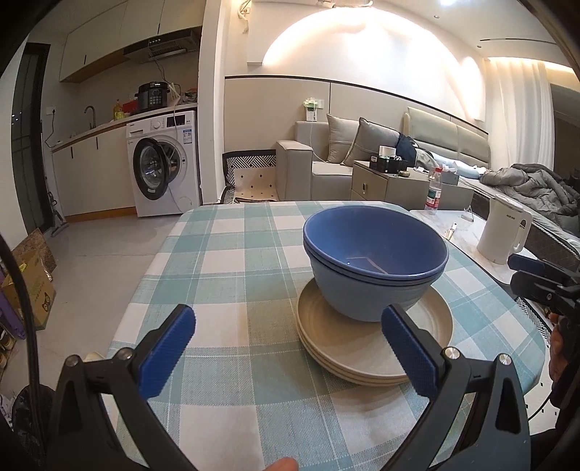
camera to the nested blue bowls at <373, 261> distance pls
11.5 inches

Distance from the checked table at <232, 261> to the nested blue bowls at <373, 261>?
9.3 inches

Tell me: point <210, 95> or the checked table at <232, 261>, which is nearer the camera?
the checked table at <232, 261>

Given 19 inches, is point <431, 330> nearer the camera than that?
yes

i need the depth for the washing machine at <165, 163>
48.8 inches

